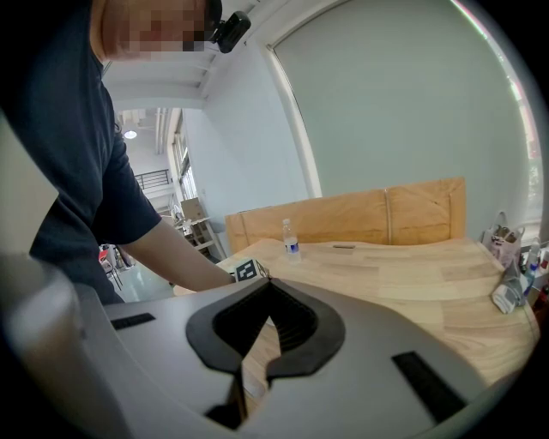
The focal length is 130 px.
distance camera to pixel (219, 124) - 1367 millimeters
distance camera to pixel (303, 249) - 757 millimeters
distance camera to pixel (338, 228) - 723 millimeters
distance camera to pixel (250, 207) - 1371 millimeters
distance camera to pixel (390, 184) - 660 millimeters
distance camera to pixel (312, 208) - 805 millimeters
